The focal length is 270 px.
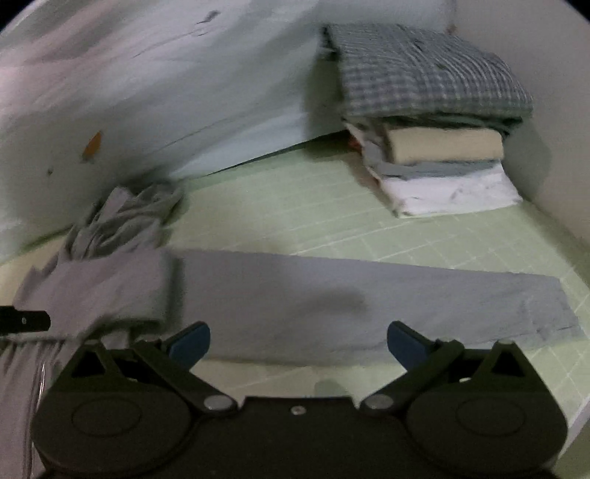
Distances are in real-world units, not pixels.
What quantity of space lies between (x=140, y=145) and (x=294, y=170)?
0.946 feet

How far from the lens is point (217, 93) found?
0.390 metres

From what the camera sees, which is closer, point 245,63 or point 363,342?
point 363,342

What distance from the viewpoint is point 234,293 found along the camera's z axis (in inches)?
11.13

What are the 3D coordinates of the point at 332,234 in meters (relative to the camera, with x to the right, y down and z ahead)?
(0.038, -0.024, 0.343)

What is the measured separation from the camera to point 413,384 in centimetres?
6.0

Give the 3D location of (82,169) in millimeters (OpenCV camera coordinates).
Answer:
(-395, -152, 361)

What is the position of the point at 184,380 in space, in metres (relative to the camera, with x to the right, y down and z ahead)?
(-0.031, 0.034, 0.062)

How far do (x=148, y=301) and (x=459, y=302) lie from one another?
319 mm

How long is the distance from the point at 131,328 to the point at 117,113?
33.6 cm

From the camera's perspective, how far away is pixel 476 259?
284mm

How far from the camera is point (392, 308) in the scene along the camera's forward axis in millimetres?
249

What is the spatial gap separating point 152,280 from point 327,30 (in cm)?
48.8

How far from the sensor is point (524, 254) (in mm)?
278

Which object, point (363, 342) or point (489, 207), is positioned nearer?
point (363, 342)

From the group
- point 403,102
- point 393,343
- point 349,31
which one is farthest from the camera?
point 349,31

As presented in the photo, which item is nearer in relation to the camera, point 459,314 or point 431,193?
point 459,314

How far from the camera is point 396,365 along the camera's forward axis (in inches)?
8.08

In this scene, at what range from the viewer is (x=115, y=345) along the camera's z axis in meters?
0.222

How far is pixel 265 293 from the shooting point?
0.280 m

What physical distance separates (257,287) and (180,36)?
15.10 inches

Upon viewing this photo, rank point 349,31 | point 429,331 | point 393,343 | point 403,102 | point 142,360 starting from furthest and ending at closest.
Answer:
point 349,31 > point 403,102 > point 429,331 > point 393,343 > point 142,360

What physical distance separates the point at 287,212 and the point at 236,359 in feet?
0.753
